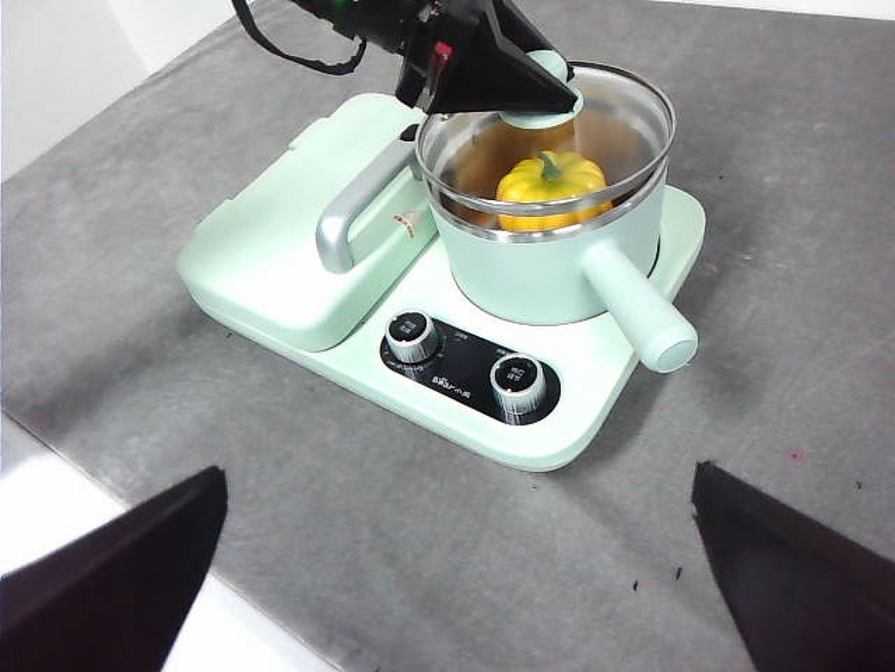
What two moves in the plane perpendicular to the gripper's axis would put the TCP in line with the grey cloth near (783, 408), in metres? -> Aligning the claw with the grey cloth near (783, 408) in gripper coordinates takes 0.215 m to the right and 0.125 m down.
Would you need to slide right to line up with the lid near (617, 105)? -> Yes.
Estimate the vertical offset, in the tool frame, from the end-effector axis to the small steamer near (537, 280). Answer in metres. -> In the tool frame, the vertical correction needed to align with the small steamer near (537, 280) is 0.039 m down.
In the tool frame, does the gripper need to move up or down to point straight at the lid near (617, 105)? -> For pointing at the lid near (617, 105), the required vertical shift in gripper coordinates is up.
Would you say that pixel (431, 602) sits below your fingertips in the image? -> Yes.
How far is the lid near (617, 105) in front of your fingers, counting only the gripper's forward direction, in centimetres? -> Around 33.8 cm to go.
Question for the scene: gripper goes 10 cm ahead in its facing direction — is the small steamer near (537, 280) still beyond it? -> Yes.
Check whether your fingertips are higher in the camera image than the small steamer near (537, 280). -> No.
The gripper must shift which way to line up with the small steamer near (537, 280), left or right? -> Looks like right.
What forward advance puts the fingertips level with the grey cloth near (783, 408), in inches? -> 10.6 in or so.
